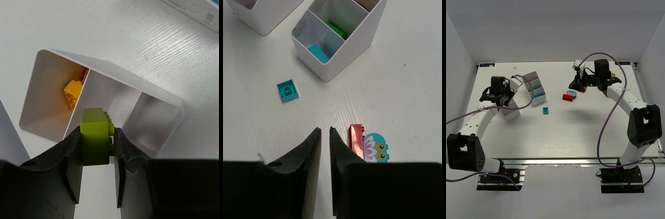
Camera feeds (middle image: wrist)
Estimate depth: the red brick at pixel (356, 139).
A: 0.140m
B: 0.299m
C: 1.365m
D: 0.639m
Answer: B
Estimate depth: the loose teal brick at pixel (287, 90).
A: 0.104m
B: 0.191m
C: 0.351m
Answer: C
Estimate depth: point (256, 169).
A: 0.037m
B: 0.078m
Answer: A
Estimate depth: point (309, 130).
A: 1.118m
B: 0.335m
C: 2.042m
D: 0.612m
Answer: B
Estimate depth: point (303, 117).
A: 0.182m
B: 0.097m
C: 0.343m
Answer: C
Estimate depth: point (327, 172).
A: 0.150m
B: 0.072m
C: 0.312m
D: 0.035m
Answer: C
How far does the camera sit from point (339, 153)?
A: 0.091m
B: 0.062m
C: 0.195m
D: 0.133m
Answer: A
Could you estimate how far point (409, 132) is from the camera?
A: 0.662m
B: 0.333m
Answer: B
